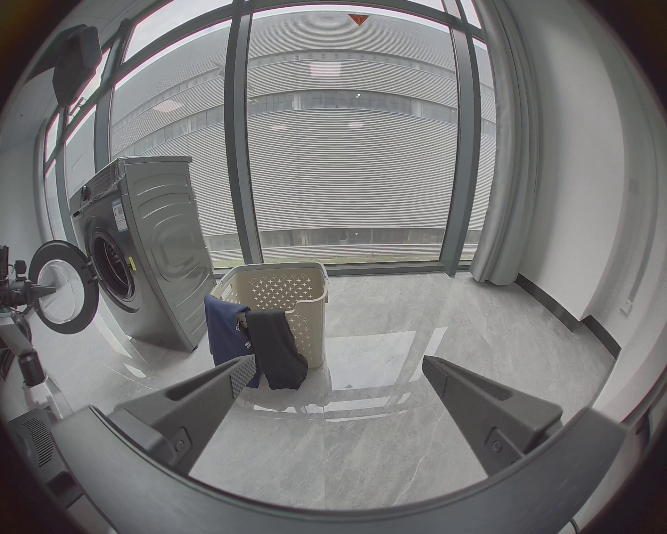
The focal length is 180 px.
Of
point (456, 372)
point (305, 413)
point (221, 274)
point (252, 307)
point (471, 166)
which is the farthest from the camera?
point (221, 274)

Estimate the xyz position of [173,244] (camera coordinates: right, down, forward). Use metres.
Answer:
(-0.666, -0.087, 0.594)

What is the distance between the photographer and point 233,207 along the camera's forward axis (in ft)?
3.22

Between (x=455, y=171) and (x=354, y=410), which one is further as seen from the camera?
(x=455, y=171)

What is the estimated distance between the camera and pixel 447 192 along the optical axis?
1149mm

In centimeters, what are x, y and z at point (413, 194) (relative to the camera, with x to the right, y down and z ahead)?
(55.7, -50.2, 115.7)

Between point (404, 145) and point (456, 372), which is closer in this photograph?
point (456, 372)

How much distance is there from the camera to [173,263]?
0.59 metres

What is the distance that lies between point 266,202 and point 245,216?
7.24 inches

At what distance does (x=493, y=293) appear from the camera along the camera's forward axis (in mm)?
1034

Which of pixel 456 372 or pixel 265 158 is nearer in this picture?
pixel 456 372

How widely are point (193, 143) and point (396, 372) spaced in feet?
5.72

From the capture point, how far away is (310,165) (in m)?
1.05

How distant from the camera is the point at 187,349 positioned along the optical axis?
2.102 ft

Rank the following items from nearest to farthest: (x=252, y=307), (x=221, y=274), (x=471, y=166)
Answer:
(x=252, y=307)
(x=471, y=166)
(x=221, y=274)

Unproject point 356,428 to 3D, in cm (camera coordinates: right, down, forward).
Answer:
(7.0, 51.4, 44.5)

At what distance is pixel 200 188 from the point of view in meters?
1.03

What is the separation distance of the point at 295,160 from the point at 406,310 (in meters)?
1.13

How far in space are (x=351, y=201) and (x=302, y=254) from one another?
0.52 m

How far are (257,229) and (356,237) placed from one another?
711 mm

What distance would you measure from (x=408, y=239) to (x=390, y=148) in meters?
0.67

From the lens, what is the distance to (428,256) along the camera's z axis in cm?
138.7

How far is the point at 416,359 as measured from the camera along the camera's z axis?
669 millimetres
